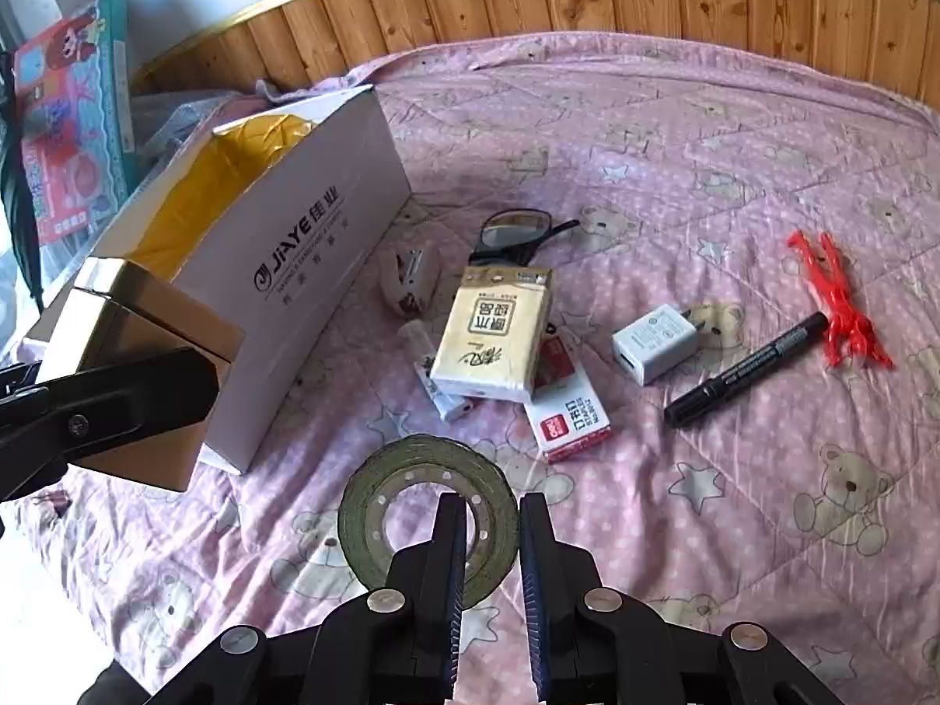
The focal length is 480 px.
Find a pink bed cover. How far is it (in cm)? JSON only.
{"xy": [835, 529], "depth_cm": 18.9}
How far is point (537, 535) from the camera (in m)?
0.102
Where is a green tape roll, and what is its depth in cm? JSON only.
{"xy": [416, 459], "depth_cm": 12.3}
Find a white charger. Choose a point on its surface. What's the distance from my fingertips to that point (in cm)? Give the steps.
Where the fingertips would meet: at (489, 516), depth ≈ 12.9 cm
White charger: at (654, 343), depth ≈ 25.7 cm
Ahead = object depth − fingertip depth = 25.7 − 12.9 = 12.8 cm
Right of the fingertips ≈ 9.3 cm
Down from the fingertips ≈ -5.9 cm
Total distance = √(ahead² + right² + down²) = √(12.8² + 9.3² + (-5.9)²) = 16.9 cm
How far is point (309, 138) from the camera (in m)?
0.295
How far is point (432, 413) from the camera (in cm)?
28.5
